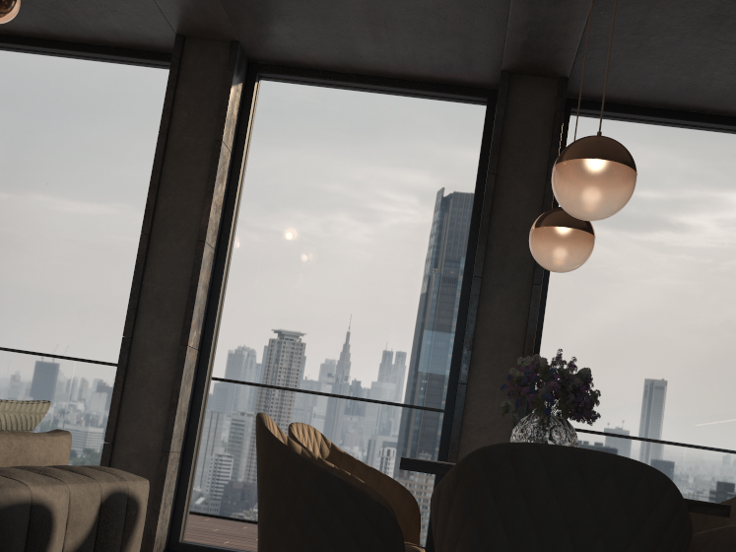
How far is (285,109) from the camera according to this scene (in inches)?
215

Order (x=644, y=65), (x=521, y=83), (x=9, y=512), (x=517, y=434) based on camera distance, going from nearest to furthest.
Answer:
1. (x=9, y=512)
2. (x=517, y=434)
3. (x=644, y=65)
4. (x=521, y=83)

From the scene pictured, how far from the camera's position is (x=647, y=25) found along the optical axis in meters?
4.35

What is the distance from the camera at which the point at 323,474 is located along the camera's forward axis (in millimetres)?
2163

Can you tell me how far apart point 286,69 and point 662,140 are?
2.30 m

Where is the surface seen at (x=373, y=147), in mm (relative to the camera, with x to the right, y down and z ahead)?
(38, -769, 5363)

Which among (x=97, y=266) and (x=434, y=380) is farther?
(x=97, y=266)

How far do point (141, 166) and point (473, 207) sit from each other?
6.71 ft

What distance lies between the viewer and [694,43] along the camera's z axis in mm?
4454

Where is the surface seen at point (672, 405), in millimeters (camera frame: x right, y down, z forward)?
(1742, 737, 4880)

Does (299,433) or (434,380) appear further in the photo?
(434,380)

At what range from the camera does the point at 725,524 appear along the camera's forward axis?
301 centimetres

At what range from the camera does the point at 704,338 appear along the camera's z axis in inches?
195

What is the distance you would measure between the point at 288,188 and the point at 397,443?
167 centimetres

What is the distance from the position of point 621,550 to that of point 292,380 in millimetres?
3683

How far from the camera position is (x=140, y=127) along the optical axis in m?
5.53

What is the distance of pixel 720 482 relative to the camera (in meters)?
4.77

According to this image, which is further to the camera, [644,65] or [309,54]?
[309,54]

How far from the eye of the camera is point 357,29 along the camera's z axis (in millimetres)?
4881

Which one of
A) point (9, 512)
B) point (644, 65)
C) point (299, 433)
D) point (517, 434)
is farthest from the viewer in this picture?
point (644, 65)

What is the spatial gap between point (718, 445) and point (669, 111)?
197 centimetres

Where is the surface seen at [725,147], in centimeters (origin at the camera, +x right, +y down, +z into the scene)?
(211, -75, 517)

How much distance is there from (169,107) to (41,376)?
177 cm
